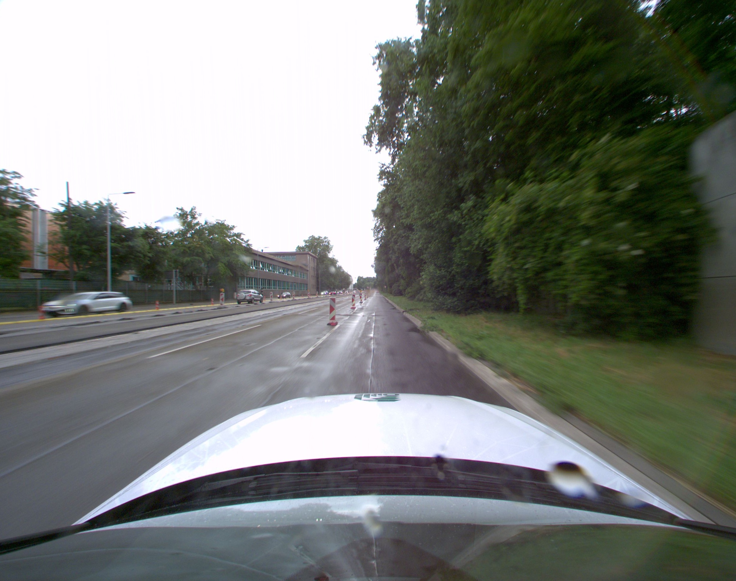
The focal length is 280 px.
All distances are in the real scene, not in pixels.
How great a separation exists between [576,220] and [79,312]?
24734mm

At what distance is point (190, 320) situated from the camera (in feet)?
45.7

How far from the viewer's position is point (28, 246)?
904 inches

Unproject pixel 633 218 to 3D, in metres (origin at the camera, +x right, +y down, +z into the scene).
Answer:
(6.11, -1.65, 6.48)

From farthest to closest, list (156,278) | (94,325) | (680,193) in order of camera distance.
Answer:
(156,278)
(94,325)
(680,193)

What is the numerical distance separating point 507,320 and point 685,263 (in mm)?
5348

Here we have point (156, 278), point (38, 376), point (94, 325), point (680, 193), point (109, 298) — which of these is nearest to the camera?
point (38, 376)

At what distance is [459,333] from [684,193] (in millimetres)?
5881

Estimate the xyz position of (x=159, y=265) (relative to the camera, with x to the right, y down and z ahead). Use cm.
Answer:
(-2647, -292, 3416)

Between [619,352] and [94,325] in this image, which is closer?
[619,352]

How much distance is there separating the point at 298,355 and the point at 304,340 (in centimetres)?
210

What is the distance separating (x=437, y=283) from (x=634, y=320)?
943cm

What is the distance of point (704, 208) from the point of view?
18.5 feet

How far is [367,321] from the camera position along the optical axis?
1370 cm

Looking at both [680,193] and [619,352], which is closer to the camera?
[619,352]

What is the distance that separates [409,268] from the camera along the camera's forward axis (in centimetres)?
3050

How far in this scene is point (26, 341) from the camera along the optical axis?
7972mm

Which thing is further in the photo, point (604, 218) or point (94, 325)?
point (94, 325)

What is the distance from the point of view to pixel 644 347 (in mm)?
5694

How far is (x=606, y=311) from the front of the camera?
7.24m

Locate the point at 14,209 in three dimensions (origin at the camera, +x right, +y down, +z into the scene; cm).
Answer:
(-2870, -628, 2201)

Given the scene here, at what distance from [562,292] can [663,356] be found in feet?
7.06

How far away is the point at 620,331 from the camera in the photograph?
6914 mm
